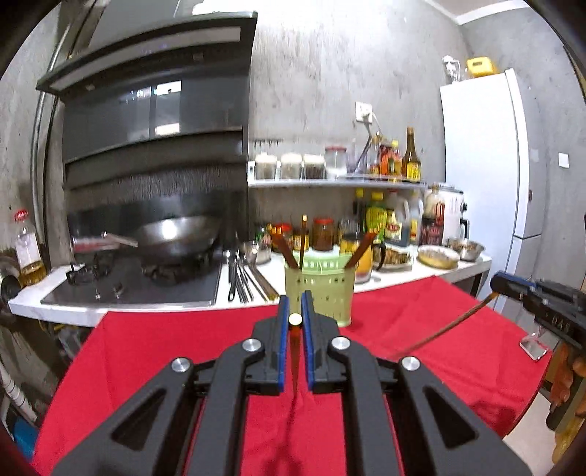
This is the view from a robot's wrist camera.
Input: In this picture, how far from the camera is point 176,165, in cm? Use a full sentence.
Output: The camera sees point 176,165 at a depth of 74.4 centimetres.
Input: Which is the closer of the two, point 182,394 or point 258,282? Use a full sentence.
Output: Of point 182,394 and point 258,282, the camera is closer to point 182,394.
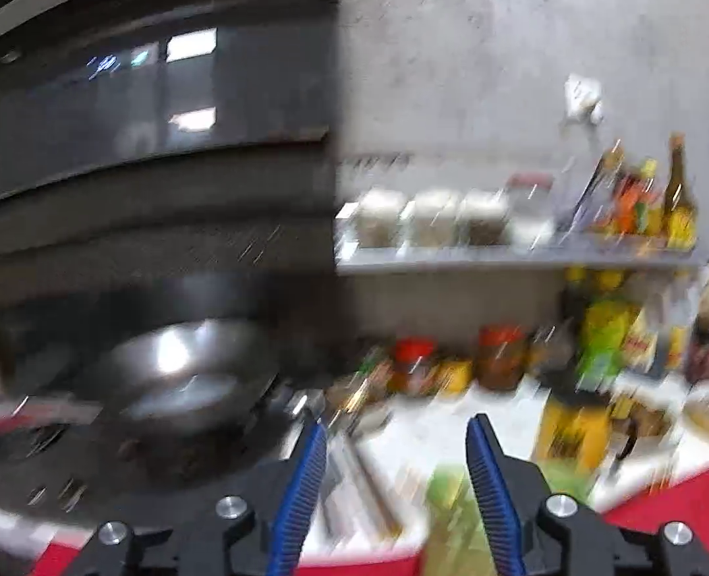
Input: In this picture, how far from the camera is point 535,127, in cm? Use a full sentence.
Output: The camera sees point 535,127 at a depth of 72.2 centimetres.
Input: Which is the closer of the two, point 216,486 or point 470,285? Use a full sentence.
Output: Of point 216,486 and point 470,285, the camera is closer to point 216,486.
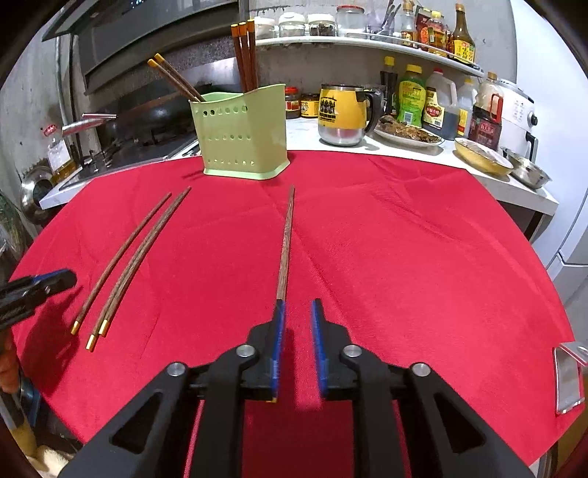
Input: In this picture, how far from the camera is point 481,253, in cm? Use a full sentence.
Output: The camera sees point 481,253 at a depth of 19.4 centimetres.
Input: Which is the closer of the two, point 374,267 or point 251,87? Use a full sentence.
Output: Of point 374,267 and point 251,87, the camera is closer to point 374,267.
